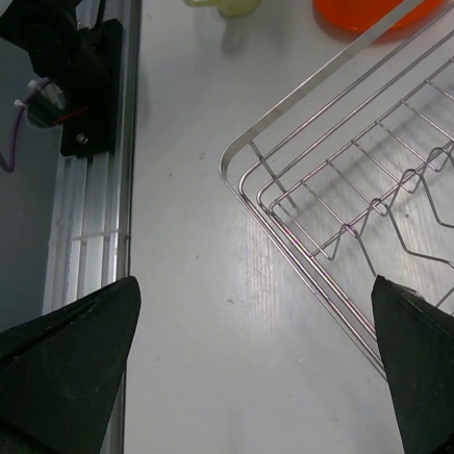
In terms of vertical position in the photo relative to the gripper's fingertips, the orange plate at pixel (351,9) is further up.
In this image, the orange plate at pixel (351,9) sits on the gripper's right.
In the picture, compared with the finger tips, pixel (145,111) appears higher.
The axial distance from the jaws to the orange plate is 15.7 inches.
